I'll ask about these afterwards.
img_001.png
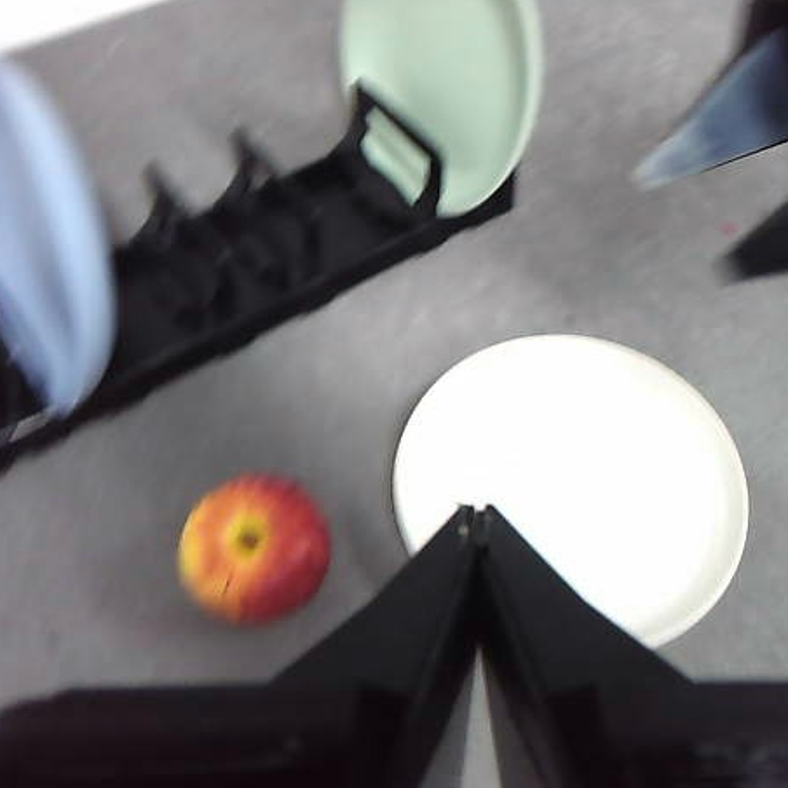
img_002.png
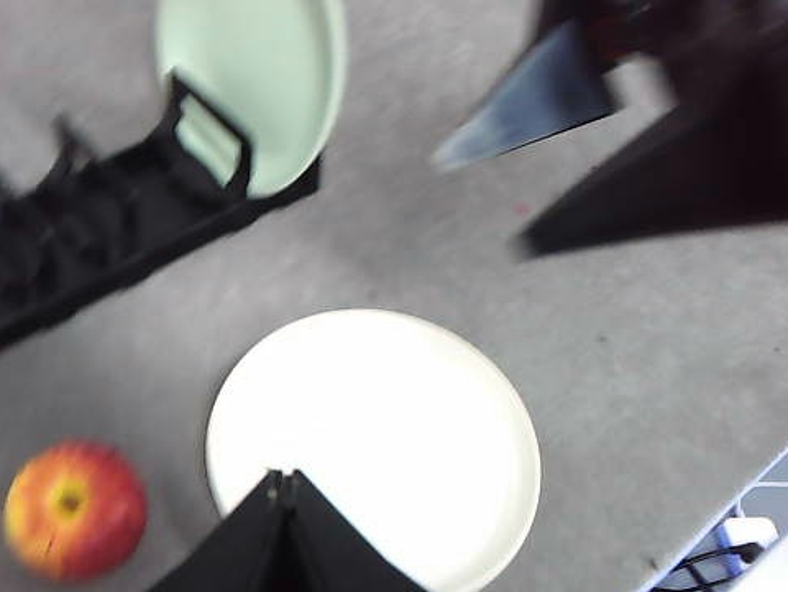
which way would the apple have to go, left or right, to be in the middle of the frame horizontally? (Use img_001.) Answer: Right.
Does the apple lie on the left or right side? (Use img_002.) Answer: Left.
